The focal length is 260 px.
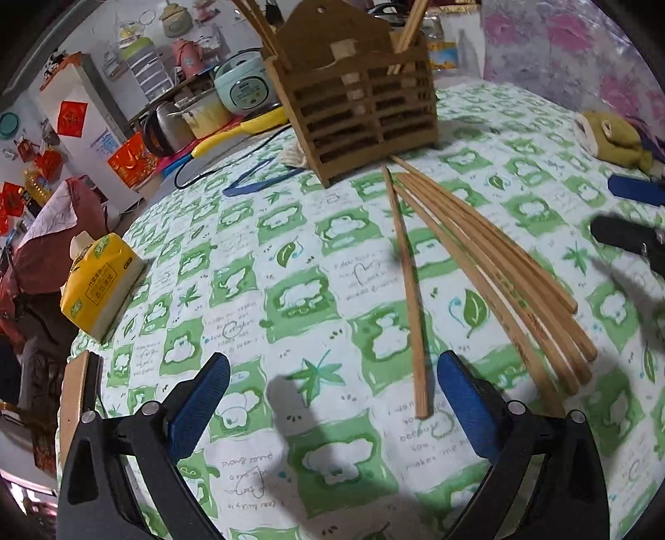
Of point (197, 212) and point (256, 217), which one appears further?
point (197, 212)

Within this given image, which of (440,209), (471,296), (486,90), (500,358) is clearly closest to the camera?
(500,358)

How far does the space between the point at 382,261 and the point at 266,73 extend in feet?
2.50

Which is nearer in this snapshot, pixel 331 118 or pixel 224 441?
pixel 224 441

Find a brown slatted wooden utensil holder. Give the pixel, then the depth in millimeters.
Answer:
(365, 103), 185 millimeters

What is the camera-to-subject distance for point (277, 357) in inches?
5.37

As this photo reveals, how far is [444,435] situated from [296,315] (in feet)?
0.34

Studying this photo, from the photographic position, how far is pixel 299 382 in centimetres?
12.4

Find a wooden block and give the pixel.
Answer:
(77, 398)

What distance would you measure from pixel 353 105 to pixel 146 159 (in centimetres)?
185.2

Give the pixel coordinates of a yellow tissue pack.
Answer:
(99, 286)

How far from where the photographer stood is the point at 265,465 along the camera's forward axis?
99 millimetres

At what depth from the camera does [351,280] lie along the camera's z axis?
15.6cm

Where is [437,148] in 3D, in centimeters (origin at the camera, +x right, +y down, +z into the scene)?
(11.0, -14.5, 23.0)

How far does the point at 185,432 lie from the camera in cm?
6.5

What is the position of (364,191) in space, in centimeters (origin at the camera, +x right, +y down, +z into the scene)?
(2.7, -8.0, 21.3)

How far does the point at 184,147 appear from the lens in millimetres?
730

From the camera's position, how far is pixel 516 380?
9.1 centimetres

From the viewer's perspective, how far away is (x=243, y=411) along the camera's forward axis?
0.12 metres

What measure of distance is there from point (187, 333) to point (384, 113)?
25.3 cm

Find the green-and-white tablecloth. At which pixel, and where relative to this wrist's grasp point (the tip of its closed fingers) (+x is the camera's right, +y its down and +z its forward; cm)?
(290, 299), offset (-2.7, -2.5, 2.9)
